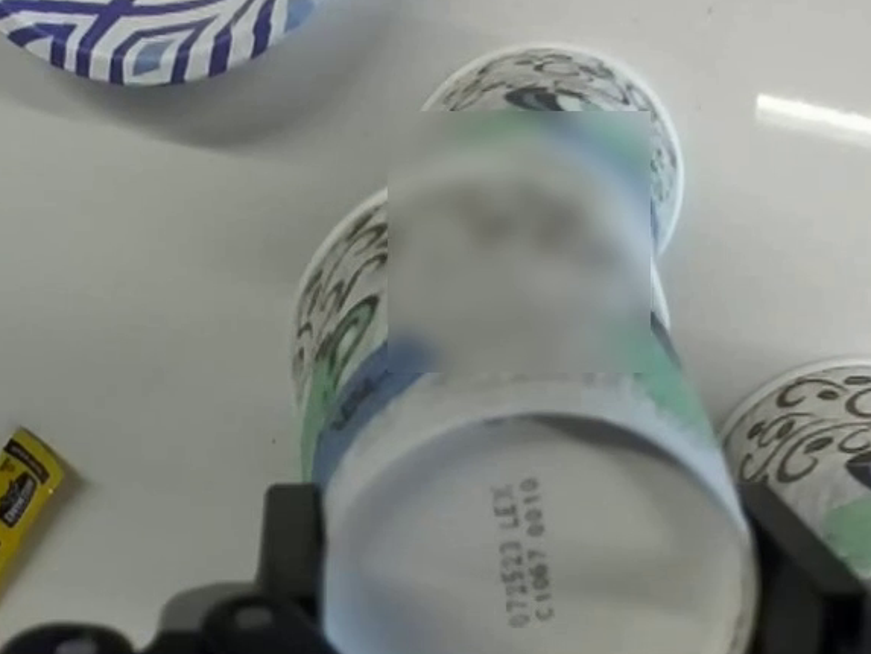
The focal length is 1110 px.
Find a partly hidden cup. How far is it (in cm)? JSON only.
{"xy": [537, 536], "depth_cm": 15.0}
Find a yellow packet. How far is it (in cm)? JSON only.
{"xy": [25, 478], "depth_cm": 43.9}
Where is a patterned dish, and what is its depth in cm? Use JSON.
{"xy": [133, 29], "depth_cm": 34.3}
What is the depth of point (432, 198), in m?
0.22
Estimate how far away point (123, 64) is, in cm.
33.5
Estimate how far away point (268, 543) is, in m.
0.14
